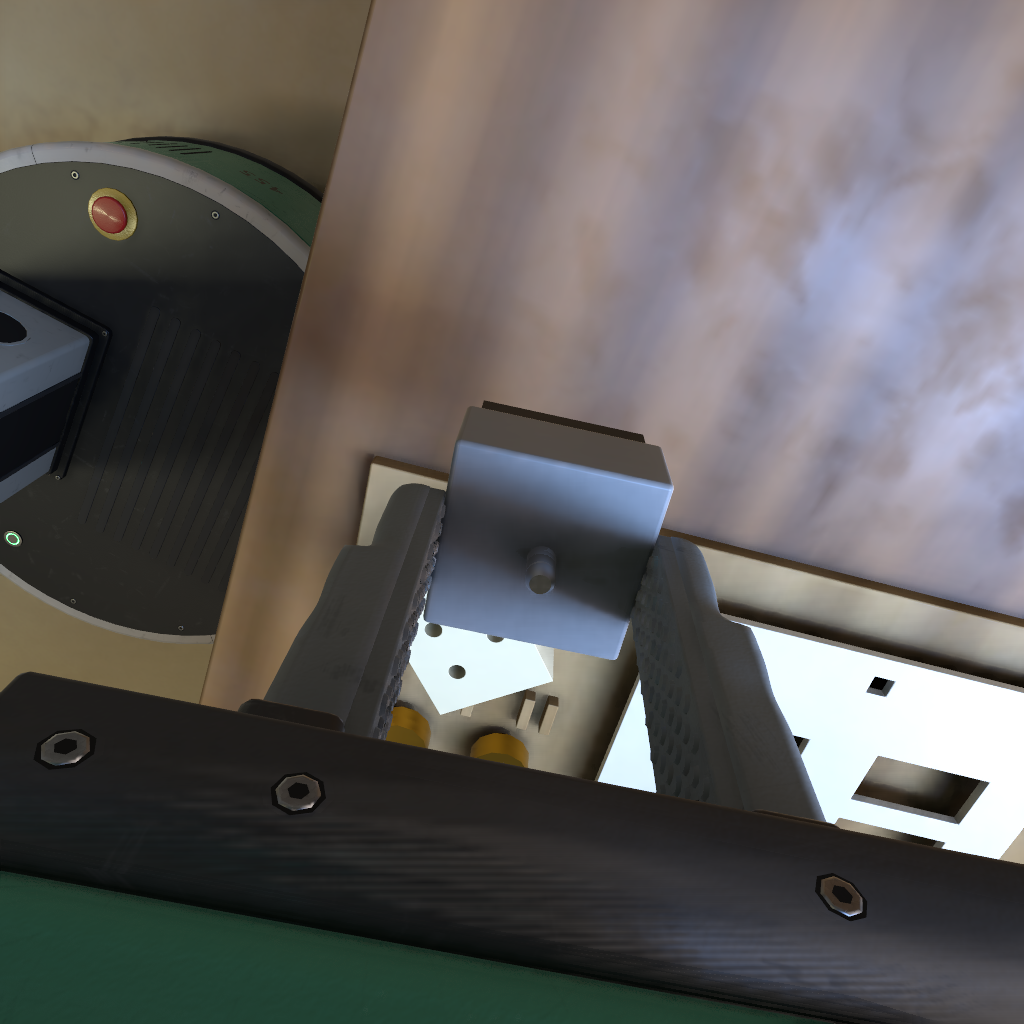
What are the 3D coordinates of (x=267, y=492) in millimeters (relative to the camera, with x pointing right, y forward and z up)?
(-92, 289, 7)

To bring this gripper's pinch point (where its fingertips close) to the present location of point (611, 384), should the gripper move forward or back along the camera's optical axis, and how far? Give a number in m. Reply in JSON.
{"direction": "forward", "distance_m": 0.098}

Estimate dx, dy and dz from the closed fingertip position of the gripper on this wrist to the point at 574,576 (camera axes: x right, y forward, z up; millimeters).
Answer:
(7, -4, -5)

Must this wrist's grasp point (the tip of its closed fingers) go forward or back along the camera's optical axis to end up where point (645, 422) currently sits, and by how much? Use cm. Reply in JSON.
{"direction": "forward", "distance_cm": 10.3}

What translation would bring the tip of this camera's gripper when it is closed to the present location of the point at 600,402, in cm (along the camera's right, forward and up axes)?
(2.4, 10.1, 4.6)

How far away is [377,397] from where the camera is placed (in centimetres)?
27.0

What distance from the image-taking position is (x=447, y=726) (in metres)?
0.33

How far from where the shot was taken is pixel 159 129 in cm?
95.3

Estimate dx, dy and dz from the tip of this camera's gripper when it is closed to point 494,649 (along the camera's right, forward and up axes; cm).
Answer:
(-1.2, 9.9, -3.9)

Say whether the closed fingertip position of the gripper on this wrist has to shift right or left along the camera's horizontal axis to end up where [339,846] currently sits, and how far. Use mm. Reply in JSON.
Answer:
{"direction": "left", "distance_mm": 21}

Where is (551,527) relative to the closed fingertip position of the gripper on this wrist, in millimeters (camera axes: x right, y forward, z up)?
(2, -9, 5)

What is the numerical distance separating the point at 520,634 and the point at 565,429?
46mm

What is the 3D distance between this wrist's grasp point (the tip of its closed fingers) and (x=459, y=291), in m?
0.12

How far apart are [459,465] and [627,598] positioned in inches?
1.80

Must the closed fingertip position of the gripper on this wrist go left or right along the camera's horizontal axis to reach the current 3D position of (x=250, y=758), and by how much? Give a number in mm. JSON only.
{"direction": "left", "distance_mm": 30}

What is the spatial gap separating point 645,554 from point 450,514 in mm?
41

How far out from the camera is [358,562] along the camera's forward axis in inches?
4.99

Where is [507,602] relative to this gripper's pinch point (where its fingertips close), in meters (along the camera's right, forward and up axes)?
(-0.007, 0.000, -0.011)

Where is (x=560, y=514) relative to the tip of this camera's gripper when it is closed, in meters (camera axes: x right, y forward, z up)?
(0.004, -0.010, 0.008)

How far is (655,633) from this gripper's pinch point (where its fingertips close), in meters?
0.03
